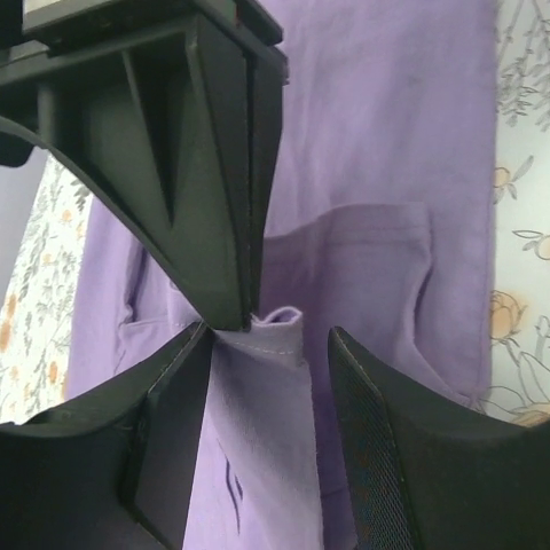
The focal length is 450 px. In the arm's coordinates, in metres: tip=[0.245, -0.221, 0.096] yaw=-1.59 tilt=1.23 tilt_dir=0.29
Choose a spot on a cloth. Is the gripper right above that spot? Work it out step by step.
Cloth: at (377, 252)
Spot straight below the gripper: (266, 333)
Offset right in the image ≈ 0.000 m
Offset up in the image ≈ 0.047 m
Image right, in the arm's axes = (cos(yaw), sin(yaw)) = (cos(-1.59), sin(-1.59)) = (-0.019, -1.000)
Image up, in the arm's axes = (-sin(yaw), cos(yaw)) = (1.000, -0.019)
Move = offset right × image right + offset up × image up = 0.000 × (-0.019, -1.000) + 0.047 × (1.000, -0.019) = (0.047, -0.001) m
Goal = tip + move = (0.245, -0.221) + (0.047, -0.001) = (0.292, -0.222) m
Length of the move = √(0.047² + (-0.001)²) = 0.047 m
Lined up (within 0.02 m)? 0.047 ≥ 0.02, so no
